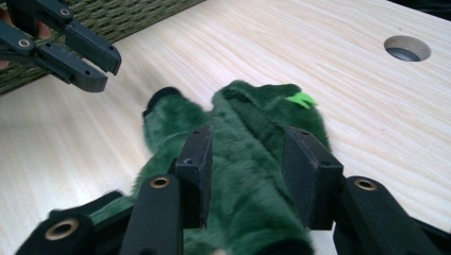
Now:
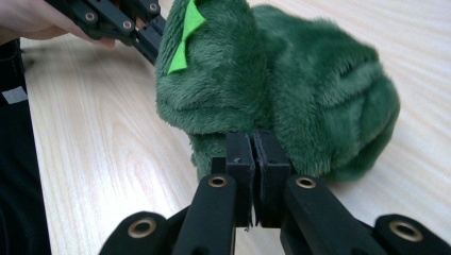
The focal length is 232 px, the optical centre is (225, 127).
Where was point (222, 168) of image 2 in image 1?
on the gripper
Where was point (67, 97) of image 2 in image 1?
out of view
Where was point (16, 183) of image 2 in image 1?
out of view
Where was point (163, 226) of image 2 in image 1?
on the gripper
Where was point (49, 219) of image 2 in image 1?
out of view
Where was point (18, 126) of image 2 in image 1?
out of view
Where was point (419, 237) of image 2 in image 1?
on the gripper
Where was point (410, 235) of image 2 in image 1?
on the gripper
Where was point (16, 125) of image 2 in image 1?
out of view
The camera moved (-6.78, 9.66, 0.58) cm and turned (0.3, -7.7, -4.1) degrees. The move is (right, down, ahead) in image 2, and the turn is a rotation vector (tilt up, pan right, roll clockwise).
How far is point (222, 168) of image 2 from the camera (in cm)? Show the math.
Match in image 1: it moves with the camera, so can't triangulate
Depth ~ 8.3 cm
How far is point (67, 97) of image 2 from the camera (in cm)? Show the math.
Match in image 1: out of view, so can't triangulate
Depth ~ 23.8 cm
